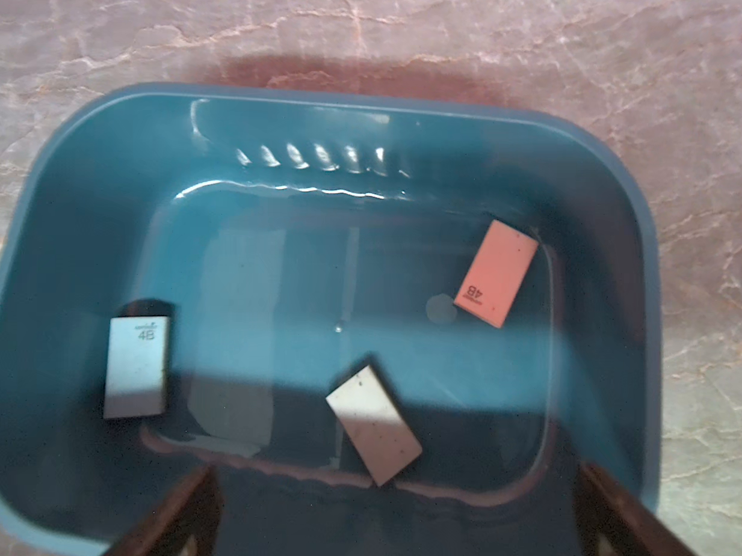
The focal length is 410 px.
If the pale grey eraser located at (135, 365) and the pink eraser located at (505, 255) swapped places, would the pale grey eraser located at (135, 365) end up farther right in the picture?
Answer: Yes
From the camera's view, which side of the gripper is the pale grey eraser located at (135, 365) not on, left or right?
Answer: Right
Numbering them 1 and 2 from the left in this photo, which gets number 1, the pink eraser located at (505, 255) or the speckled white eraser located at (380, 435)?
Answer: The speckled white eraser
